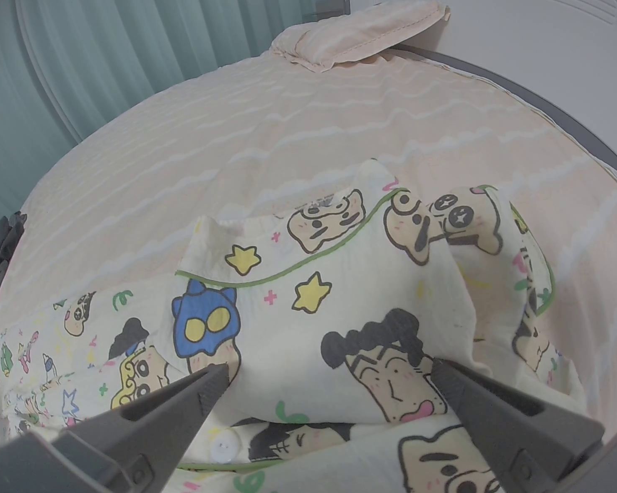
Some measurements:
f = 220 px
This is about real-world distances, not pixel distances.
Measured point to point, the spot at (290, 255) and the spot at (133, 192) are 0.246 m apart.
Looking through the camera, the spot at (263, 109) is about 0.294 m away.
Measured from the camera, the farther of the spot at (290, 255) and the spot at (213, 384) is the spot at (290, 255).
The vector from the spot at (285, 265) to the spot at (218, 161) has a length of 0.168 m.
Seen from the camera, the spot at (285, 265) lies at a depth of 0.126 m.
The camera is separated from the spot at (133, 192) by 0.231 m.
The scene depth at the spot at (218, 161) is 0.224 m.
